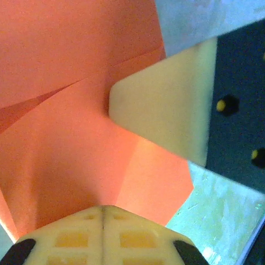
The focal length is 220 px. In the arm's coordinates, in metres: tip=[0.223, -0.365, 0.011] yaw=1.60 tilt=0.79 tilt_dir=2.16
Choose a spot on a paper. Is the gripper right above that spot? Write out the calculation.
Paper: pixel (61, 146)
Going straight down, the gripper lands at: (103, 203)
Error right in the image: about -0.021 m
Error up in the image: about 0.028 m
Image right, in the arm's axes = (cos(yaw), sin(yaw)) = (cos(1.60), sin(1.60)) = (-0.029, 1.000)
Image up, in the arm's axes = (-sin(yaw), cos(yaw)) = (-1.000, -0.029)
Move = error right * image right + error up * image up = -0.021 * (-0.029, 1.000) + 0.028 * (-1.000, -0.029) = (-0.027, -0.022) m
Goal = tip + move = (0.223, -0.365) + (-0.027, -0.022) = (0.196, -0.387) m
Distance to move = sqrt((-0.027)^2 + (-0.022)^2) = 0.035 m
Lined up (within 0.02 m)? 0.035 >= 0.02, so no
